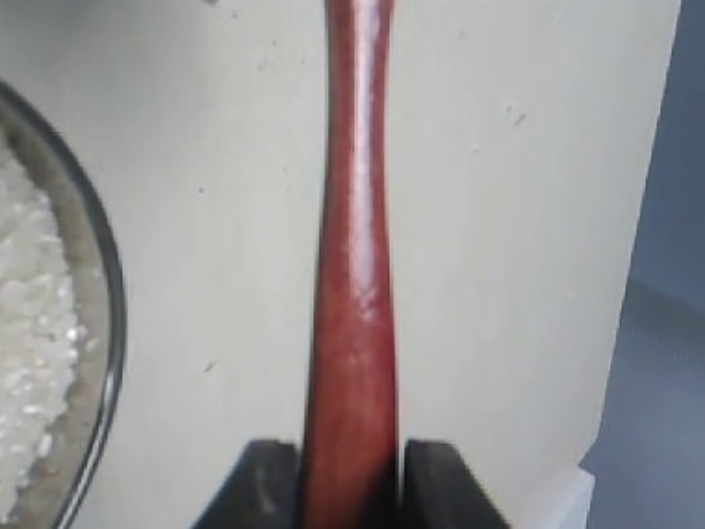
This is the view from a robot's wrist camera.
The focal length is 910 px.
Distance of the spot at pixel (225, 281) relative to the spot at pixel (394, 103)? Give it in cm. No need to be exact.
9
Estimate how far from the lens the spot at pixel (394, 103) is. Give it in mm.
332
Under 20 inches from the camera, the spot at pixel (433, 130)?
Yes
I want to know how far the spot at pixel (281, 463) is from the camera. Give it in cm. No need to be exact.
11
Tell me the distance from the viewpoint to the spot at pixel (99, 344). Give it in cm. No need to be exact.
17
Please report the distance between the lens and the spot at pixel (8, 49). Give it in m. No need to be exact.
0.20
